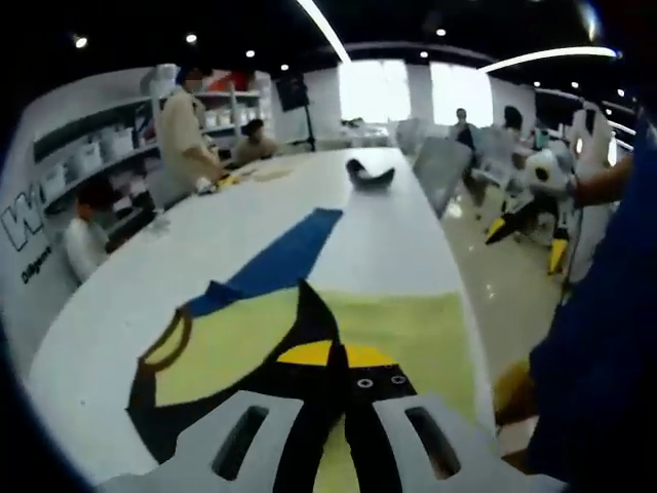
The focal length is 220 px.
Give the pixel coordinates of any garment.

column 308, row 317

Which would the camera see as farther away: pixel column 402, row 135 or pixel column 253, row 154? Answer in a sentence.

Pixel column 402, row 135 sits farther back.

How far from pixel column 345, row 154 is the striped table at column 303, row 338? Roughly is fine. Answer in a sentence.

No striped table in view, so I can't say.

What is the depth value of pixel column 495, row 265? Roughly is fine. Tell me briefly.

Roughly 169 centimetres from the viewpoint.

